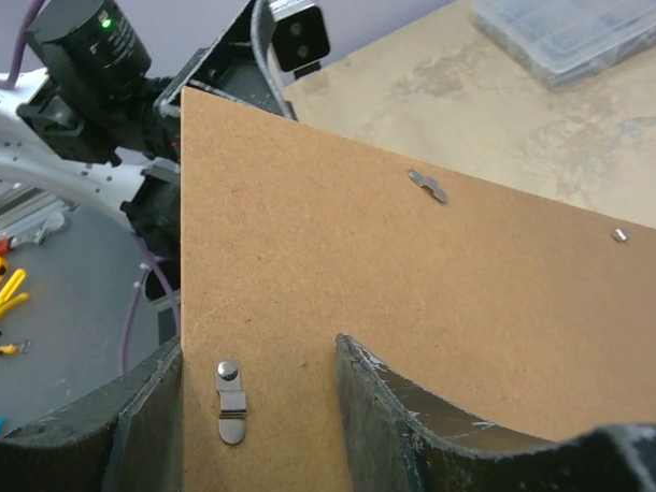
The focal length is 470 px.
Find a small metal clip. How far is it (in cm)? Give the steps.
Location: (232, 419)
Endpoints: (228, 360), (234, 443)
Size in the image = sqrt((234 - 228)^2 + (443 - 360)^2) = 83 px
Real size ≈ 2.2 cm
Depth = focal length * real size / size in the image = 470 * 2.2 / 83 = 12.5 cm
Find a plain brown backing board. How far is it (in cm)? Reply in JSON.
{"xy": [548, 322], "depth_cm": 21.3}
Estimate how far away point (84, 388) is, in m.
0.59
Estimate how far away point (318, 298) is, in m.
0.16
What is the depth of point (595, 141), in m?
0.47
